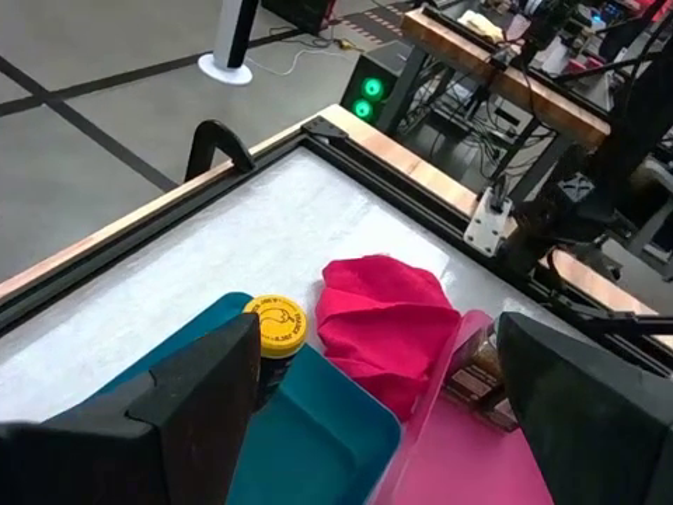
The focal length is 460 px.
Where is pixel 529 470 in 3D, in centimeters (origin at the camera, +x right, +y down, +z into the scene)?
(19.5, 22.1, 45.2)

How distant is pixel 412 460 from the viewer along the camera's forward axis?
415 mm

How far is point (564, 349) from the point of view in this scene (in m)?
0.082

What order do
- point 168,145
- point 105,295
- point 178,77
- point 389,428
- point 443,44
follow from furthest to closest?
1. point 178,77
2. point 168,145
3. point 443,44
4. point 105,295
5. point 389,428

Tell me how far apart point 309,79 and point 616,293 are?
8.406 feet

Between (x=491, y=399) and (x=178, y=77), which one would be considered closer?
(x=491, y=399)

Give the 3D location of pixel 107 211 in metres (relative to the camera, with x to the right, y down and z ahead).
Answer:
(-0.800, -0.144, 1.592)

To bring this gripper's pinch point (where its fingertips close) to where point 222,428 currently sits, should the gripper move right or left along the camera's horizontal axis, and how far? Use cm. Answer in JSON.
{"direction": "left", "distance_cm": 3.2}

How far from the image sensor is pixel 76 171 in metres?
1.664

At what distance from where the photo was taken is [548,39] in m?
1.541

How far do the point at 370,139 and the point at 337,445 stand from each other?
0.551 metres

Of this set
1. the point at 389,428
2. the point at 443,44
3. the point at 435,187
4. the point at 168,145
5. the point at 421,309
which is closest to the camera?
the point at 389,428

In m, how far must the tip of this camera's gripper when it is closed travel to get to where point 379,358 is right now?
0.338

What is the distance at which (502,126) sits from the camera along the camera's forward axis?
2.825 m

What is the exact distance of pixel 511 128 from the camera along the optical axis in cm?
283.0

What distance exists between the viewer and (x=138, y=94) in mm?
2132

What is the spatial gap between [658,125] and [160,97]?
2.152m

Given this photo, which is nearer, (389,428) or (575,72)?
(389,428)

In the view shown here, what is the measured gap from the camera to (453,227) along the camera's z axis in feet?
2.267

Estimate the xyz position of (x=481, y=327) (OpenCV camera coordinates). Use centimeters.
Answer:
(14.1, 7.3, 43.9)

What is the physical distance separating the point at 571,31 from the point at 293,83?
162.8 centimetres

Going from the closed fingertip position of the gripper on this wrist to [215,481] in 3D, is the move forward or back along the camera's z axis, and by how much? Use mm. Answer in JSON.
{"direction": "back", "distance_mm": 31}

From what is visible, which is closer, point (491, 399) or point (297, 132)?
point (491, 399)

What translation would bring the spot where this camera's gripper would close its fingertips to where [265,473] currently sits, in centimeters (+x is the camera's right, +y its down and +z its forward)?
(-6.8, 15.7, 25.3)

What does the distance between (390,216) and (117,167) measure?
1.451 meters

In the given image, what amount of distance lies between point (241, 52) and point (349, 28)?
1613 mm

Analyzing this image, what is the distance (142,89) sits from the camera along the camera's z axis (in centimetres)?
217.9
